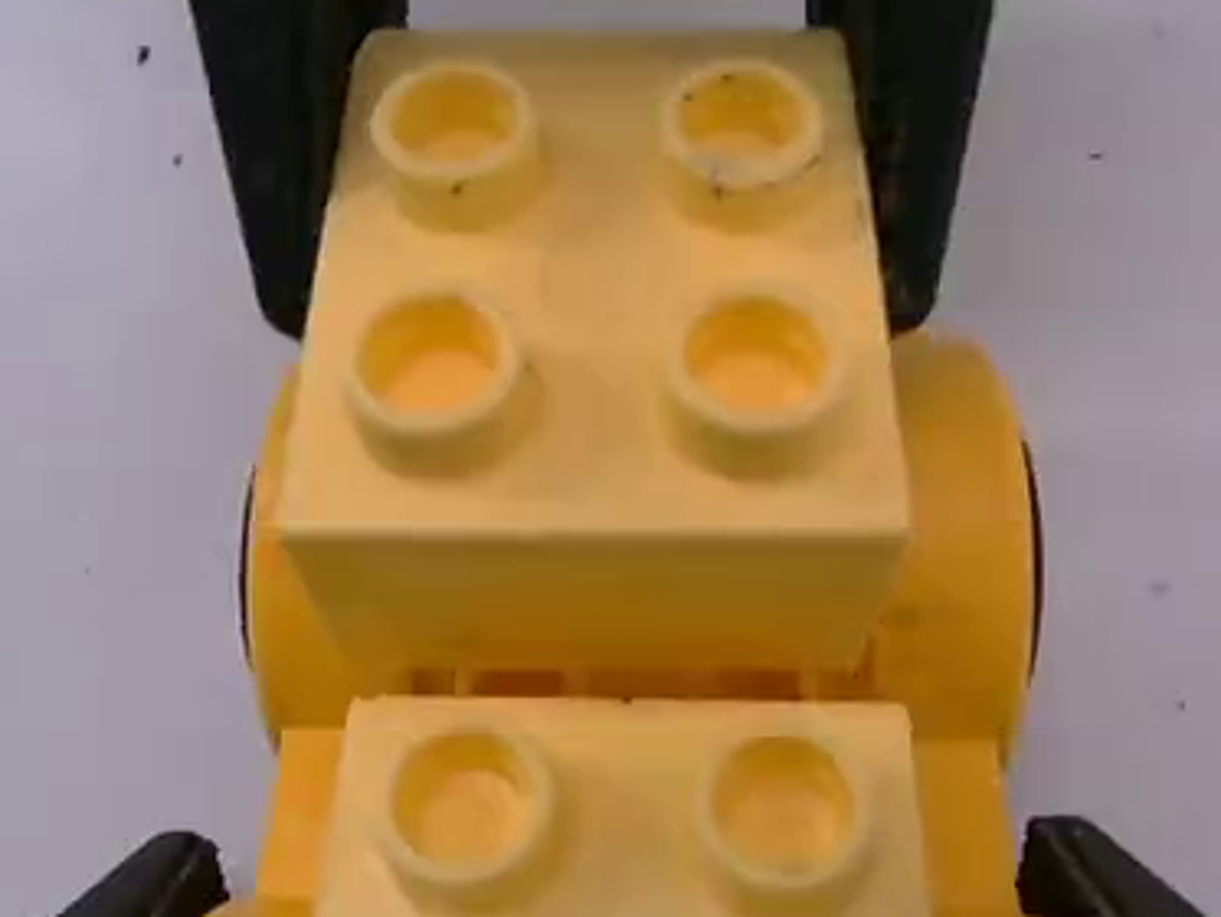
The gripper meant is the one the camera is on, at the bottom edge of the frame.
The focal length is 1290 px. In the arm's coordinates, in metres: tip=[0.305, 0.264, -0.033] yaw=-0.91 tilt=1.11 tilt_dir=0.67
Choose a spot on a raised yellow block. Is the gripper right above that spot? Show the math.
Raised yellow block: pixel (597, 286)
Where the gripper would land: (635, 902)
Gap right in the image ≈ -0.001 m
Gap up in the image ≈ 0.018 m
Image right, in the arm's axes = (cos(yaw), sin(yaw)) = (cos(-0.91), sin(-0.91)) = (0.614, -0.790)
Image up, in the arm's axes = (-sin(yaw), cos(yaw)) = (0.790, 0.614)
Move = gap right × image right + gap up × image up = -0.001 × (0.614, -0.790) + 0.018 × (0.790, 0.614) = (0.014, 0.012) m
New position = tip + move = (0.305, 0.264) + (0.014, 0.012) = (0.319, 0.276) m
Length of the move = √(0.014² + 0.012²) = 0.018 m
Lined up (within 0.02 m)? 0.018 < 0.02, so yes
